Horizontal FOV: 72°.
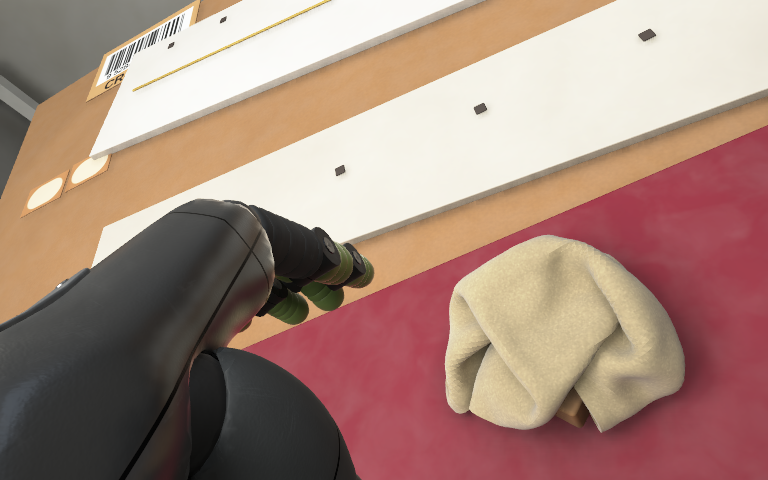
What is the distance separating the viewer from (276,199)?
2.688 feet

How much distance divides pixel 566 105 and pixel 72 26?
2.151m

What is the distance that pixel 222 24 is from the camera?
4.098 feet

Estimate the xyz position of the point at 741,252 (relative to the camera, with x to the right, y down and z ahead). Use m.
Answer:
(0.330, 0.012, 0.487)

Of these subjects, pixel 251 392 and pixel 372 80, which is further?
pixel 372 80

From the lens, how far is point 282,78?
3.305 ft

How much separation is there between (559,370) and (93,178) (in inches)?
43.63

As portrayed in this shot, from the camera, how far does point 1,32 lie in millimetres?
2057

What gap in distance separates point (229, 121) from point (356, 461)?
28.62 inches

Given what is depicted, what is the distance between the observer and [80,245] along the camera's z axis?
3.412ft

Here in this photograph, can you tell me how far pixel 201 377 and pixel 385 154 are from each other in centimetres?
68.7

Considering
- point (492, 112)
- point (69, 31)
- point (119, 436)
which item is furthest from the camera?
point (69, 31)

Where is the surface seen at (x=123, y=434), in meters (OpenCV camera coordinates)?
(-0.036, 0.027, 0.073)

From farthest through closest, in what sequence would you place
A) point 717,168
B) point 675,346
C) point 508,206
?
point 508,206 > point 717,168 > point 675,346

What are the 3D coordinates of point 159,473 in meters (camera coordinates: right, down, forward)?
(-0.032, 0.033, 0.075)

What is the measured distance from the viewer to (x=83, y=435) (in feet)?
0.228

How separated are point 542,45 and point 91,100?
1219 millimetres

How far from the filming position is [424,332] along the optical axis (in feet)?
1.935

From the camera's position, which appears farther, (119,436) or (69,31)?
(69,31)

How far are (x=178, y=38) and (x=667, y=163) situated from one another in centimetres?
119.3

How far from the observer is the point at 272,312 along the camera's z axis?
220mm

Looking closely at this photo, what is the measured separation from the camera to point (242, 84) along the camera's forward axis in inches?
41.43

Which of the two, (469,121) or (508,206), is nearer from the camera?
(508,206)
